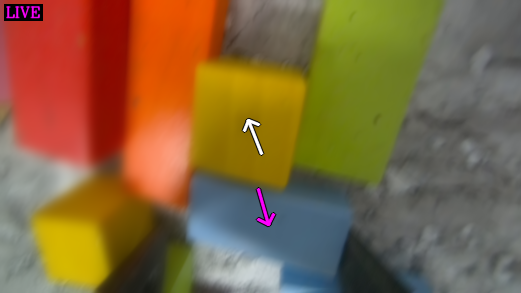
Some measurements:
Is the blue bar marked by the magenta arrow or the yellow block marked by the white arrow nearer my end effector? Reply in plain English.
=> The fingertips lie closer to one of the blue bar marked by the magenta arrow and the yellow block marked by the white arrow: the blue bar.
